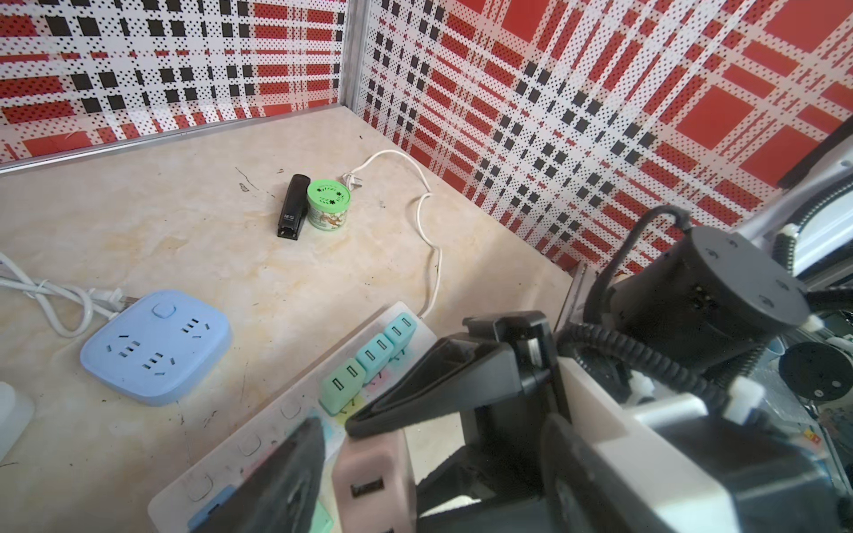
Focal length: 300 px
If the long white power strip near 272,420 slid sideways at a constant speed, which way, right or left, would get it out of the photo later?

Right.

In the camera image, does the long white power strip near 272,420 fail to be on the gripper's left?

No.

